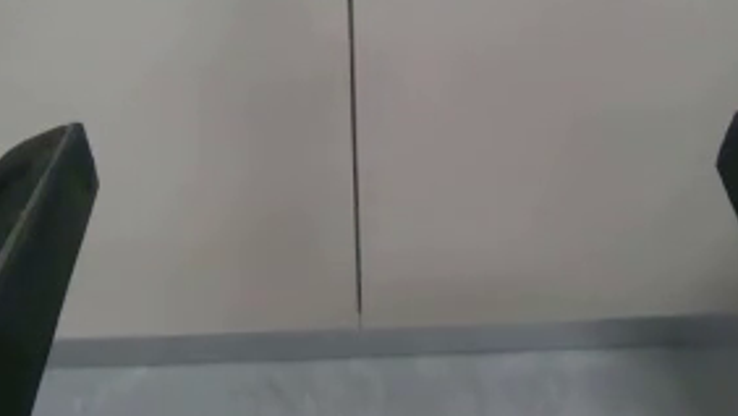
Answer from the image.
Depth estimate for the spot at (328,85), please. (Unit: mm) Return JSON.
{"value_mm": 629}

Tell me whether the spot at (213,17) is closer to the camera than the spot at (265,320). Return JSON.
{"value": true}

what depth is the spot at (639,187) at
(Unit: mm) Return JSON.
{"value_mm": 720}

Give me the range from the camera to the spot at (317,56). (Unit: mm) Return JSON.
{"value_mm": 610}

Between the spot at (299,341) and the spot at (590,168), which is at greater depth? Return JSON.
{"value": "spot at (299,341)"}

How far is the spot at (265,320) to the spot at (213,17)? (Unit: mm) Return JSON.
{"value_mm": 328}

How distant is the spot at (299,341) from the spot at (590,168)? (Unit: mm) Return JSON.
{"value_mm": 372}

